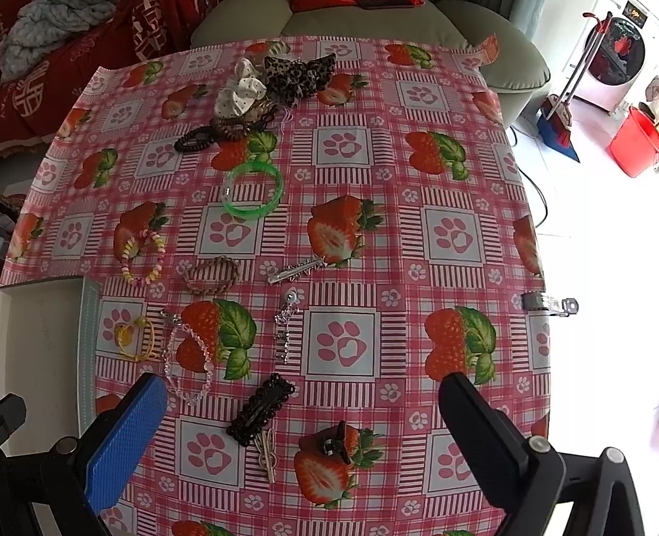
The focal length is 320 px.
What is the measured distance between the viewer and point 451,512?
0.25 meters

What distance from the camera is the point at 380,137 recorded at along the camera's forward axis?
0.40 m

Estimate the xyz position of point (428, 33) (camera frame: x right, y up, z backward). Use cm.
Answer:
(27.2, 61.3, -65.1)

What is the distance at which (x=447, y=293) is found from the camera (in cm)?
33.1

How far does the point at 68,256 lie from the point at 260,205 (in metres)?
0.29

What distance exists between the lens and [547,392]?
11.50 inches

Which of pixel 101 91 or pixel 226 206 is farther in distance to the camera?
pixel 101 91

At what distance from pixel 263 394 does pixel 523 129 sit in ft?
5.08

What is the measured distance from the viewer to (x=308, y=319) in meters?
0.32

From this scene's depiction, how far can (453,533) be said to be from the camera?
0.779ft

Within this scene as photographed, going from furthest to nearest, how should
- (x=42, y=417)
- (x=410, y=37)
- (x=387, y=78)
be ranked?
(x=410, y=37) > (x=387, y=78) > (x=42, y=417)

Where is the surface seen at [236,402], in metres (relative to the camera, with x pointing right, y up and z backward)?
(-0.090, -0.133, -0.290)

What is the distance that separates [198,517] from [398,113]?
57.0cm

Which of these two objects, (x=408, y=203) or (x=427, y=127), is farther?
(x=427, y=127)

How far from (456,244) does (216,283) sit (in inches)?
10.74

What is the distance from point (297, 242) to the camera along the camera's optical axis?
0.35 metres

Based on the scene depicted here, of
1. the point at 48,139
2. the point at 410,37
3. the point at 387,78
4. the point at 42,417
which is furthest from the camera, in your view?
the point at 48,139

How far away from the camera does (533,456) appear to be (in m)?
0.06

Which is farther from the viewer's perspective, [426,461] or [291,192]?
[291,192]

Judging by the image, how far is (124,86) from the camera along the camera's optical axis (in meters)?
0.48

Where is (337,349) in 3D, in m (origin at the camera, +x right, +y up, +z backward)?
(0.008, -0.080, -0.309)

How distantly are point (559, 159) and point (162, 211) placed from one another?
1.57m

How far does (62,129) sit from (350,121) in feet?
1.77
